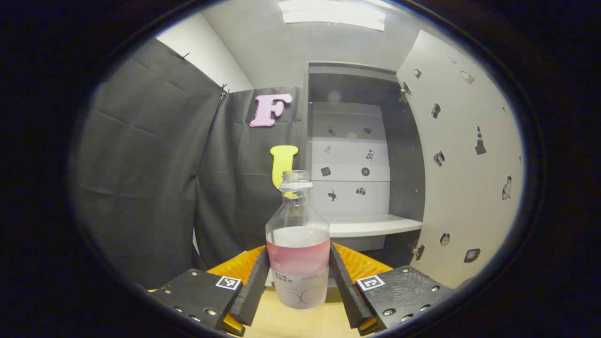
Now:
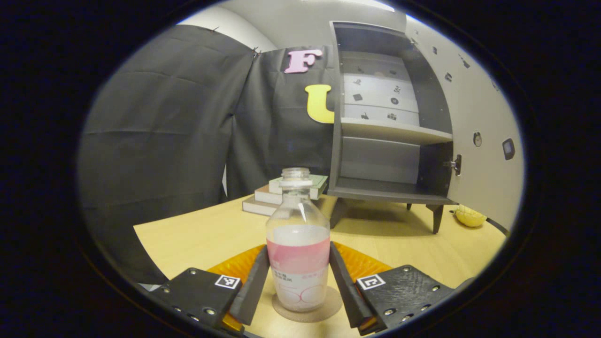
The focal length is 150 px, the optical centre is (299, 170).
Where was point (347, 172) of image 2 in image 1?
hidden
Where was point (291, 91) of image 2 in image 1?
[256, 152]
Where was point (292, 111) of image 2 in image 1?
[256, 179]
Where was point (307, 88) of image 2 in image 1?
[272, 149]
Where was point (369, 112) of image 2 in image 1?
[337, 189]
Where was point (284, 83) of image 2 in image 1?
[249, 140]
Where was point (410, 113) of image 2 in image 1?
[381, 184]
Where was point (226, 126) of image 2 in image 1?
[189, 190]
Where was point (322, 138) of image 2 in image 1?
hidden
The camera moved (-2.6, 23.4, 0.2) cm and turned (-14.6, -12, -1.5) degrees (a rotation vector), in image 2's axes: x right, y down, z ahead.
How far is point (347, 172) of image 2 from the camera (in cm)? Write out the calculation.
Match in image 1: hidden, so can't triangulate
Estimated depth ≈ 62.3 cm
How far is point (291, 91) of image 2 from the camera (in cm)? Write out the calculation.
Match in image 1: (256, 152)
Lens distortion: too large to triangulate
Estimated depth ≈ 89.4 cm
